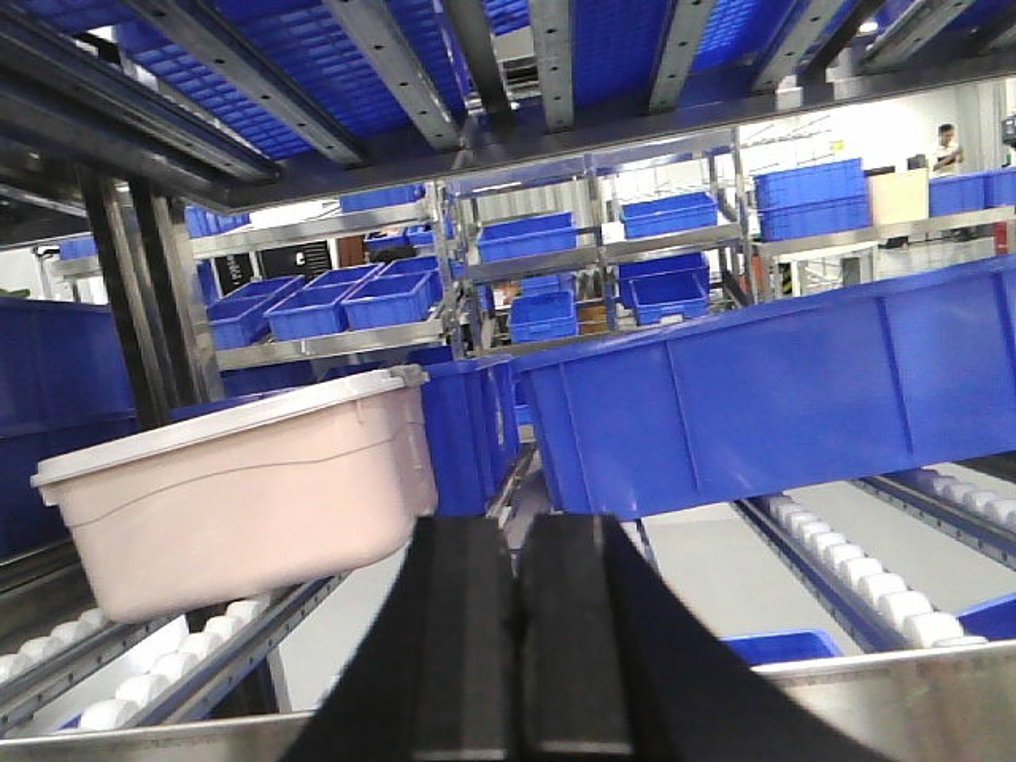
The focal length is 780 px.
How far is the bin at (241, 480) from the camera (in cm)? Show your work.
Actual size ≈ 14.6 cm
Endpoints: (222, 410), (271, 590)
Size in pixels = √((271 − 222)² + (590 − 410)²) = 187 px
Distance from the camera = focal length × actual size / size in pixels = 780 × 14.6 / 187 = 60.9 cm
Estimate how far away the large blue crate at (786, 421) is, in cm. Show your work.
Actual size ≈ 16.6 cm
Endpoints: (763, 303), (800, 487)
Size in pixels = √((800 − 763)² + (487 − 303)²) = 188 px
Distance from the camera = focal length × actual size / size in pixels = 780 × 16.6 / 188 = 68.9 cm
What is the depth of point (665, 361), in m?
0.692
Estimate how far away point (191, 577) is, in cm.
61.5
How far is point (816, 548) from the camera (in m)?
0.573
